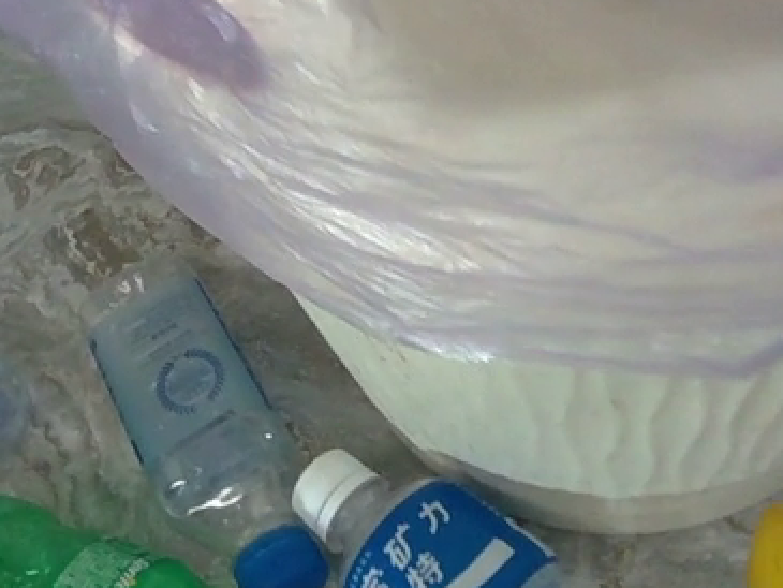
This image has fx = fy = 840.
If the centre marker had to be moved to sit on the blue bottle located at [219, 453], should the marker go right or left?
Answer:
left
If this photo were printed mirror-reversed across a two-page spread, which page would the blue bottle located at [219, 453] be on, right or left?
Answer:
right
